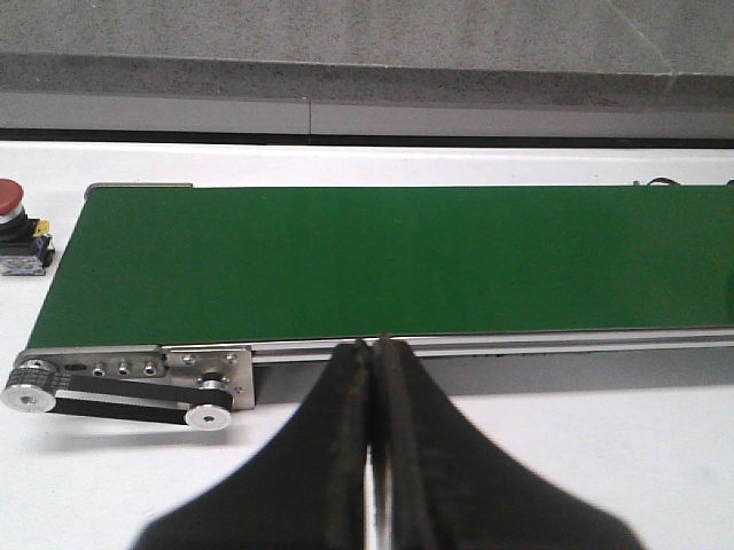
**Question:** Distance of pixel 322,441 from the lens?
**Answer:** In camera coordinates, pixel 322,441 has a depth of 0.08 m.

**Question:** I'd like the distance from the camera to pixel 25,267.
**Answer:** The range from the camera to pixel 25,267 is 0.44 m.

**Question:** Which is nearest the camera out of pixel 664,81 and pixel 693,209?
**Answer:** For pixel 664,81 versus pixel 693,209, closer to the camera is pixel 693,209.

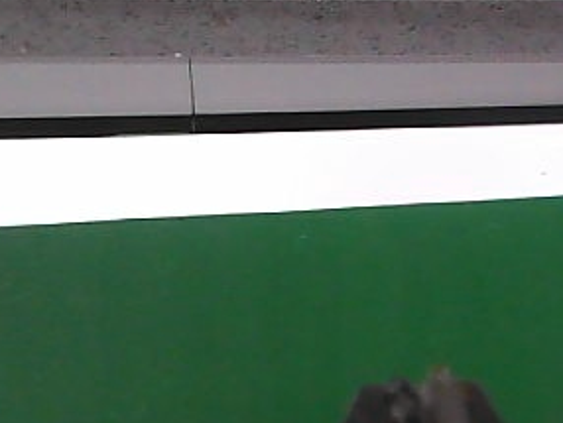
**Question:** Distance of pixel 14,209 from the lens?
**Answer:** In camera coordinates, pixel 14,209 has a depth of 0.56 m.

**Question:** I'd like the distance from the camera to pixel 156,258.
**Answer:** The range from the camera to pixel 156,258 is 0.43 m.

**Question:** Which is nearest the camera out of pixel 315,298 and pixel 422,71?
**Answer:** For pixel 315,298 versus pixel 422,71, closer to the camera is pixel 315,298.

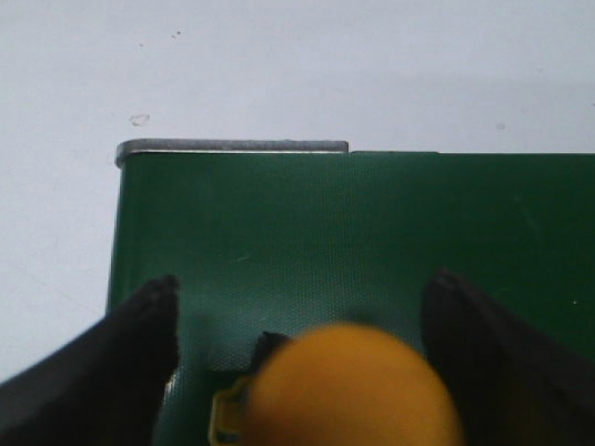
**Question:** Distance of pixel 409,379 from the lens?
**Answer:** In camera coordinates, pixel 409,379 has a depth of 0.10 m.

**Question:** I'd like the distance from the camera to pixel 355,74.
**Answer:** The range from the camera to pixel 355,74 is 0.28 m.

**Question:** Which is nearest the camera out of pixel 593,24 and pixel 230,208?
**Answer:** For pixel 593,24 versus pixel 230,208, closer to the camera is pixel 230,208.

